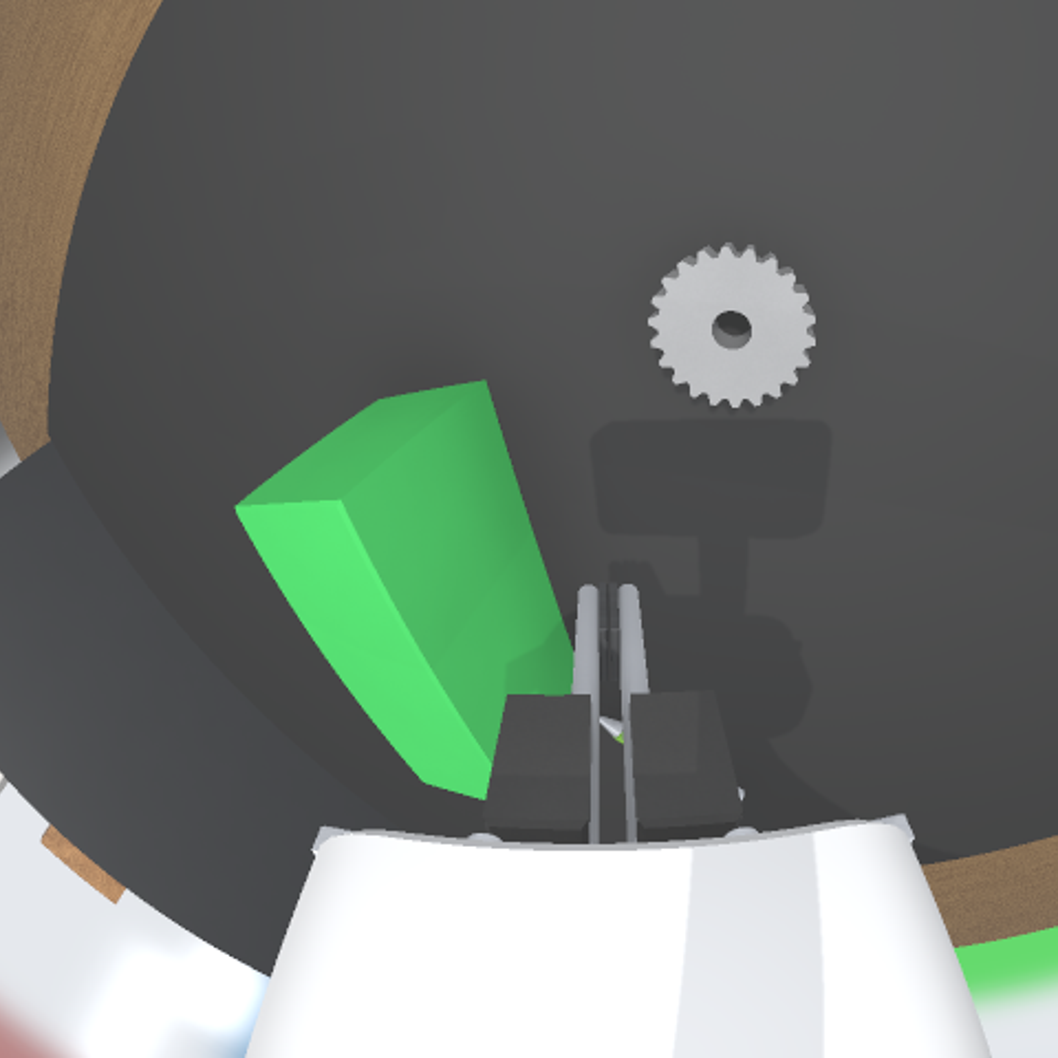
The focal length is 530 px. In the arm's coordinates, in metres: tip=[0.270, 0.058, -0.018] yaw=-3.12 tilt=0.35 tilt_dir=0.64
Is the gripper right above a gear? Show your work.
Gear: at (728, 353)
Where the gripper would land: (643, 517)
Offset right in the image ~ 0.023 m
Offset up in the image ~ 0.063 m
Image right, in the arm's axes = (cos(yaw), sin(yaw)) = (cos(-3.12), sin(-3.12)) = (-1.000, -0.022)
Image up, in the arm's axes = (-sin(yaw), cos(yaw)) = (0.022, -1.000)
Move = offset right * image right + offset up * image up = 0.023 * (-1.000, -0.022) + 0.063 * (0.022, -1.000) = (-0.022, -0.064) m
New position = tip + move = (0.270, 0.058) + (-0.022, -0.064) = (0.248, -0.006) m
Length of the move = sqrt((-0.022)**2 + (-0.064)**2) = 0.068 m
Lined up (within 0.02 m)? 0.068 >= 0.02, so no
